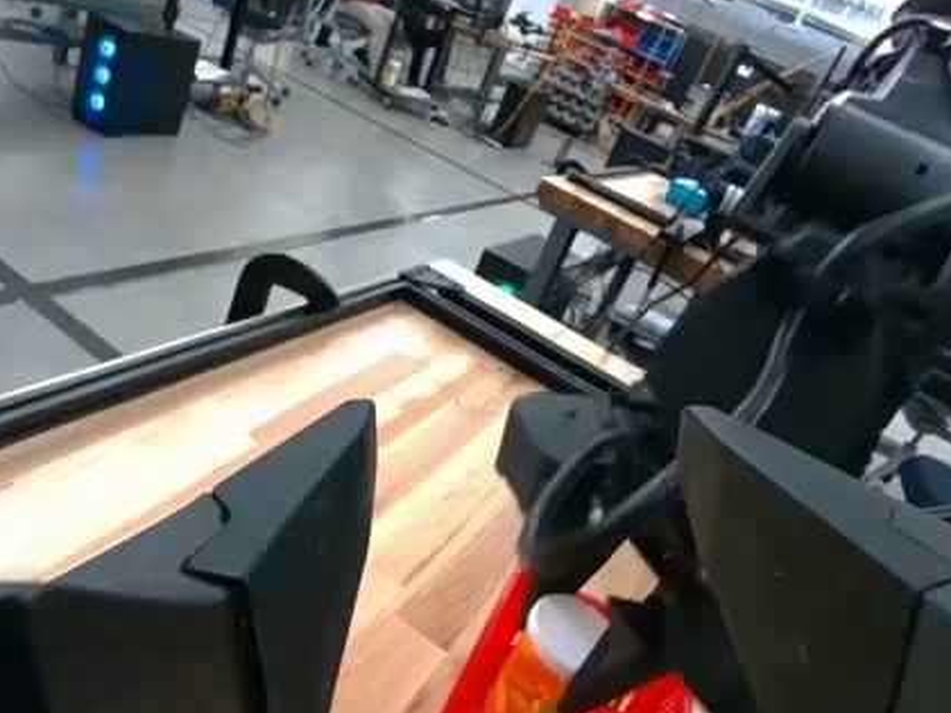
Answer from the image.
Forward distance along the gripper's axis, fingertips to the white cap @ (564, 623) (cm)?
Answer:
16.9 cm
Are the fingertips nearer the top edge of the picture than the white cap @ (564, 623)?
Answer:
yes
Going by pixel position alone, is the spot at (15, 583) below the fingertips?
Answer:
yes
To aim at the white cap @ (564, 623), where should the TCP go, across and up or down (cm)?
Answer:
3.2 cm to the right, then 19.0 cm down
